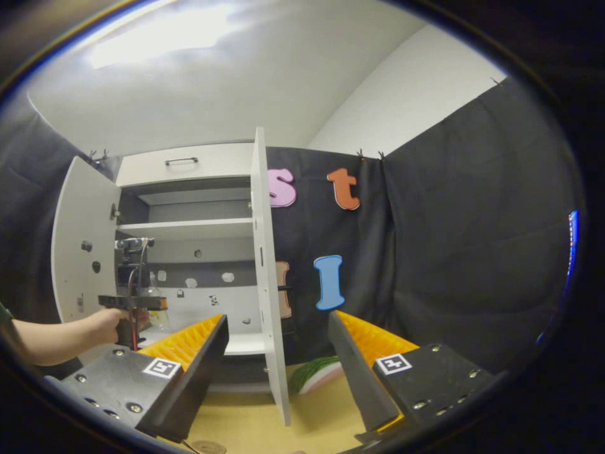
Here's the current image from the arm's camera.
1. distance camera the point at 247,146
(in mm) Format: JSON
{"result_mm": 642}
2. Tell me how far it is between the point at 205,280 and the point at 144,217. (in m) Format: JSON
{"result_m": 0.409}
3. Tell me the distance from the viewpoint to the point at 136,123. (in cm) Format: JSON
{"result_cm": 133.7}
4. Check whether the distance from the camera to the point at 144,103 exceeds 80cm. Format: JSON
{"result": true}
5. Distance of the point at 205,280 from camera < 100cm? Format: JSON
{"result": true}
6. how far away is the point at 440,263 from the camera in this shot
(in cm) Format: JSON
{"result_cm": 84.4}
